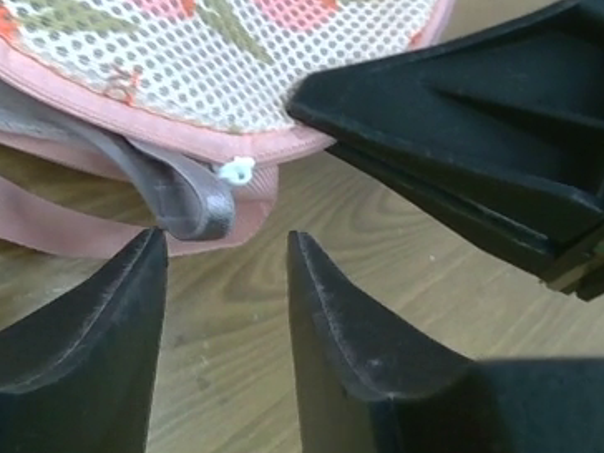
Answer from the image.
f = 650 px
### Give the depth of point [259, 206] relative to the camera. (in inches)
Roughly 7.1 inches from the viewpoint.

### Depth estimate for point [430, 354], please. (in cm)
The depth is 8.3 centimetres.

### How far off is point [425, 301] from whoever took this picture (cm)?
Approximately 30.5 centimetres.

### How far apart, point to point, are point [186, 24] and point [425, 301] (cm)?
Just about 19.2 centimetres.

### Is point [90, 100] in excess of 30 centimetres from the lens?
no

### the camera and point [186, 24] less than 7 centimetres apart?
no

